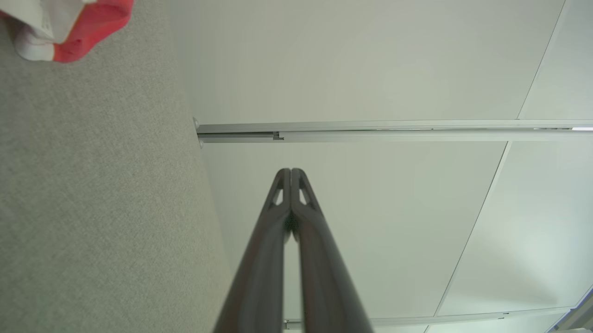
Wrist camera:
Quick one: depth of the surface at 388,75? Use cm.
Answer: about 63.8 cm
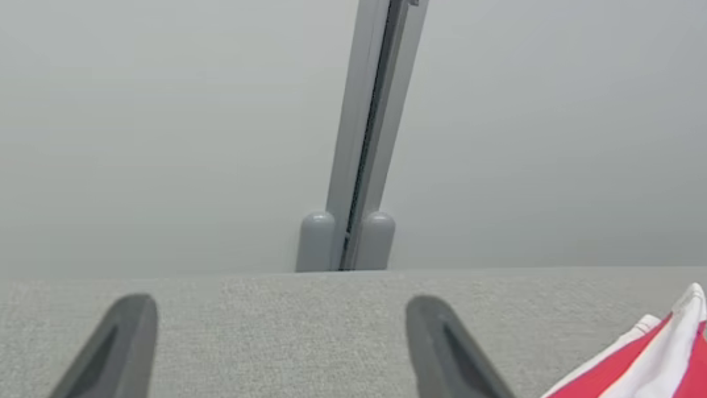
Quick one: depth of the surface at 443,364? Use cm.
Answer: about 8.9 cm
